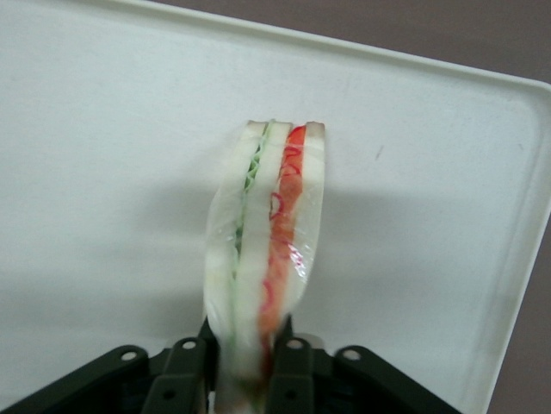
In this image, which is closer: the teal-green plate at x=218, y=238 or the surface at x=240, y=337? not in frame
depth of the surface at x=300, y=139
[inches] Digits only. 7
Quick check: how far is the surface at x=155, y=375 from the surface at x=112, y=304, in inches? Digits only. 5
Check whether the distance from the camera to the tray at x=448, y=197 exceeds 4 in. yes
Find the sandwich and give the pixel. x=265, y=249
